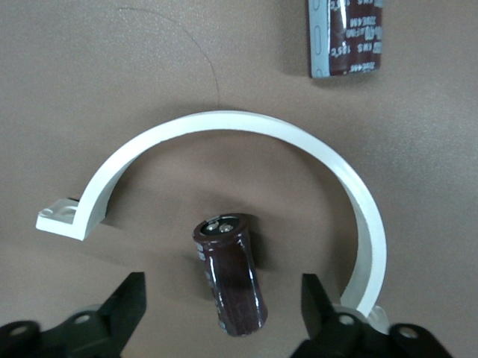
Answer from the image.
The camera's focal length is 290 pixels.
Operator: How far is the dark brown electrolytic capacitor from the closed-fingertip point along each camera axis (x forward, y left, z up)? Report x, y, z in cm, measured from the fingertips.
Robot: (-1.7, -0.6, 1.6)
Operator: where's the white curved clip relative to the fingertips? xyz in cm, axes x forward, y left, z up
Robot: (-3.8, -0.3, 8.8)
